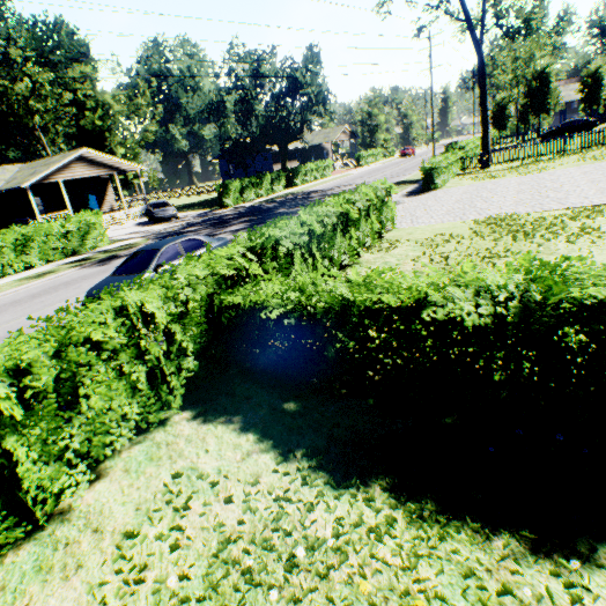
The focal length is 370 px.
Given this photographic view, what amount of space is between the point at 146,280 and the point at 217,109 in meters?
36.9

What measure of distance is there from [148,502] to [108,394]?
4.55ft

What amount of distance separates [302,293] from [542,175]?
1932 cm

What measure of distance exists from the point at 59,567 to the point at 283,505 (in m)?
2.33

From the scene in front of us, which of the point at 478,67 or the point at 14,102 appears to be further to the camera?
the point at 14,102

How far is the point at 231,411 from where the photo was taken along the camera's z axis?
19.1 feet

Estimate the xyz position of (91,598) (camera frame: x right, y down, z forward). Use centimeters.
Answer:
(-196, 272, 358)

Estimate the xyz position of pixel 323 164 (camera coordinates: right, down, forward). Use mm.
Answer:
(2532, -17490, 45415)

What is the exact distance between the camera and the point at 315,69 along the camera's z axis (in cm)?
3354

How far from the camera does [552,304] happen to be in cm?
380

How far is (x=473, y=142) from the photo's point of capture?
33.6m

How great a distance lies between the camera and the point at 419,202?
1967 centimetres

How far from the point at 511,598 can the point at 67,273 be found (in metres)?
18.9

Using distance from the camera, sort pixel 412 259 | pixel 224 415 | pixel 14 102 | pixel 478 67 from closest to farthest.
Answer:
pixel 224 415 → pixel 412 259 → pixel 478 67 → pixel 14 102

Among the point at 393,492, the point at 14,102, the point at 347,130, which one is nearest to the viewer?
the point at 393,492

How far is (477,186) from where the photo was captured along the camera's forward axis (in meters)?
20.4

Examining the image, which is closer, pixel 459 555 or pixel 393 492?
pixel 459 555

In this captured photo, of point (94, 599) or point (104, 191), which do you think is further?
point (104, 191)

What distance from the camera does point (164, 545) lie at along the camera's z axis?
396 centimetres

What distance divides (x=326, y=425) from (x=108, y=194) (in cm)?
4004

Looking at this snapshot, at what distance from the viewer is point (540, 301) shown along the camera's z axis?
4.04m

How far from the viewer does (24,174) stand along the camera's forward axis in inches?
1164

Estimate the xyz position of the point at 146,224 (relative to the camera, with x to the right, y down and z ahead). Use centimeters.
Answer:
(-1281, -646, 2944)
